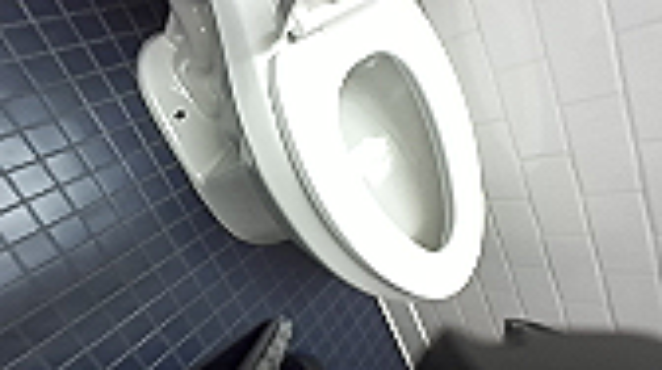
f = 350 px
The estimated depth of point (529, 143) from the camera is 616 mm.
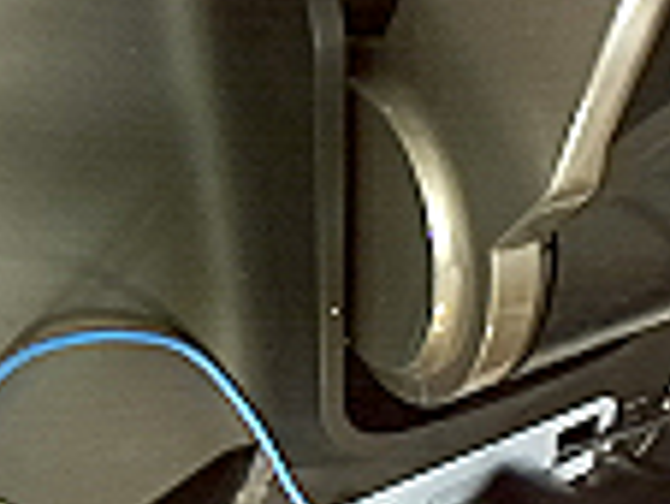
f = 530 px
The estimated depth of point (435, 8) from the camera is 142 mm.
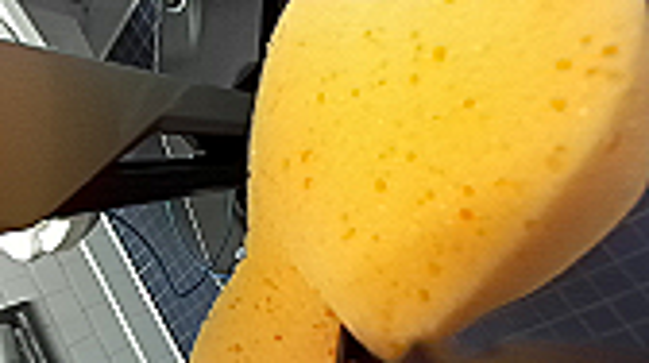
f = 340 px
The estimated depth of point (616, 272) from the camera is 555 mm.
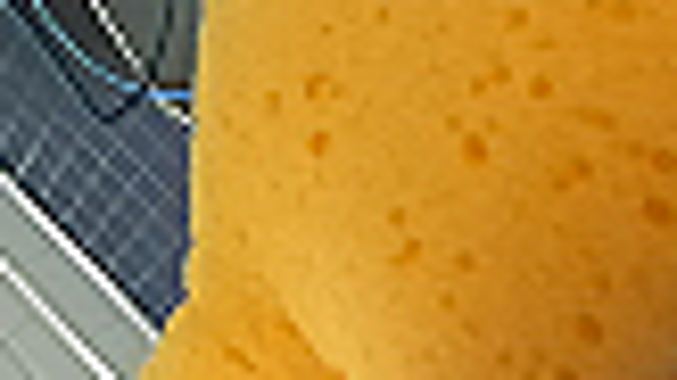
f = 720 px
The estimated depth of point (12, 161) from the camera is 1039 mm.
